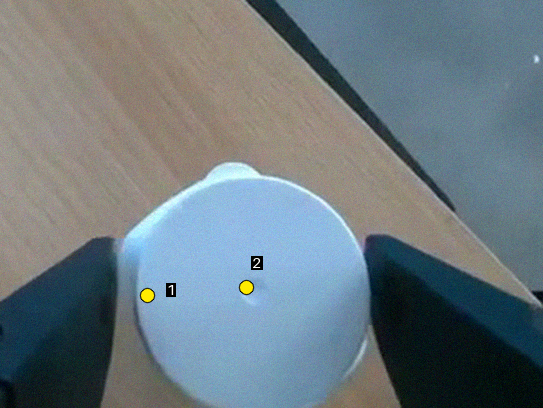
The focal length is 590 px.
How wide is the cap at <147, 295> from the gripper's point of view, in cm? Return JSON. {"estimate_cm": 3.8}
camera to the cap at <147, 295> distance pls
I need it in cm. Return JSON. {"estimate_cm": 9.3}
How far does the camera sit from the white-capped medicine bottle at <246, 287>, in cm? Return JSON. {"estimate_cm": 9.3}
